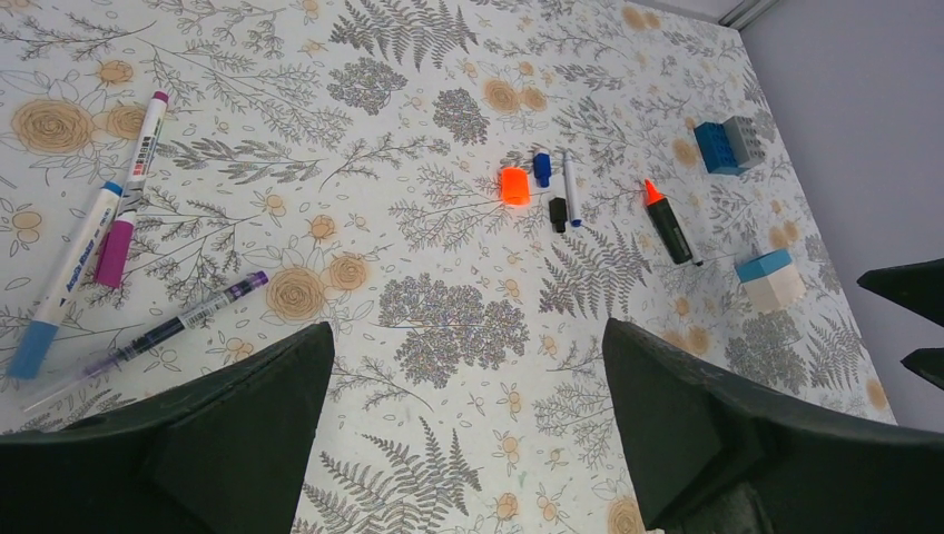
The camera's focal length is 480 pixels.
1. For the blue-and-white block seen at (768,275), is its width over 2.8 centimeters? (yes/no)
Yes.
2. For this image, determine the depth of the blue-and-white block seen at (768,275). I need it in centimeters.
About 54.7 centimeters.
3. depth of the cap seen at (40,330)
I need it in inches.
About 10.3 inches.
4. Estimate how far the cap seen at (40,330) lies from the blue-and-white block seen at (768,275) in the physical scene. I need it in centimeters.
About 64.6 centimeters.
